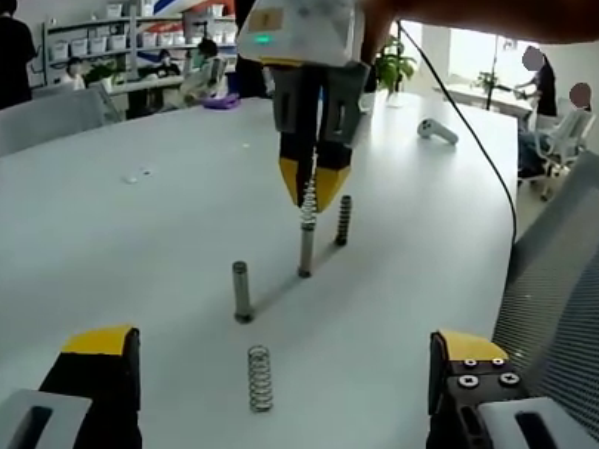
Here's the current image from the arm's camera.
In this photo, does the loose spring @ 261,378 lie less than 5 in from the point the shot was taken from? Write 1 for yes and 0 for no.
0

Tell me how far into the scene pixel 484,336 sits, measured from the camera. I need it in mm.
About 239 mm.

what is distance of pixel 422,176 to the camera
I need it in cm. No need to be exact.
About 58 cm.

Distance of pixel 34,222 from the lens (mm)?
About 372 mm.

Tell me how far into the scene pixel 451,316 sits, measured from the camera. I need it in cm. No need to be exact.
About 27 cm.

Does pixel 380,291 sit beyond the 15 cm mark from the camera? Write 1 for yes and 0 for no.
1

